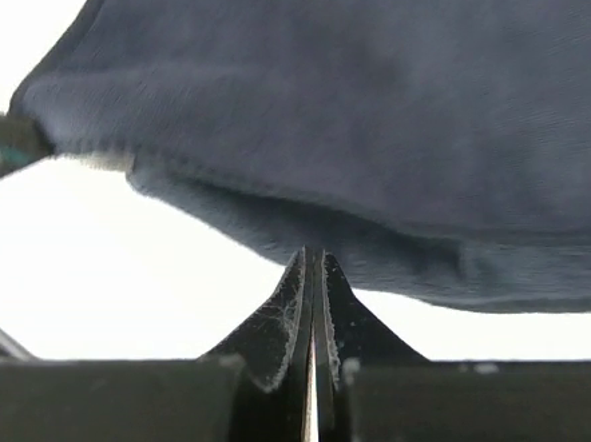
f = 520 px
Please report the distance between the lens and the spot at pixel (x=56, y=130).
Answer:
It's about 16.0 centimeters away.
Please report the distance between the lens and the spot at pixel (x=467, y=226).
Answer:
It's about 17.9 centimeters away.
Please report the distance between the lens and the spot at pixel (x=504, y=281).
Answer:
It's about 18.3 centimeters away.
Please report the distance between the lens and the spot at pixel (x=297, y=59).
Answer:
It's about 21.1 centimeters away.
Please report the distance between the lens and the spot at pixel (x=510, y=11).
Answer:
It's about 16.9 centimeters away.
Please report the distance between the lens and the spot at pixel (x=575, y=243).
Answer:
It's about 16.5 centimeters away.
